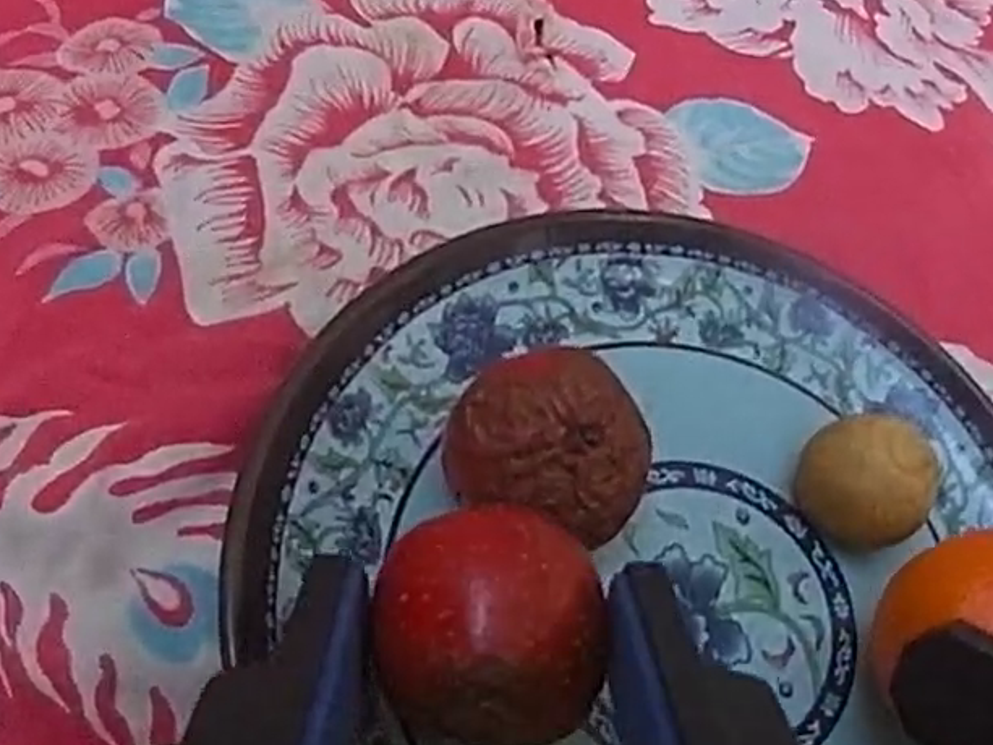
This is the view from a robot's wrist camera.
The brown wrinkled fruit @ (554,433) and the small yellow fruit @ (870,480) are six centimetres apart.
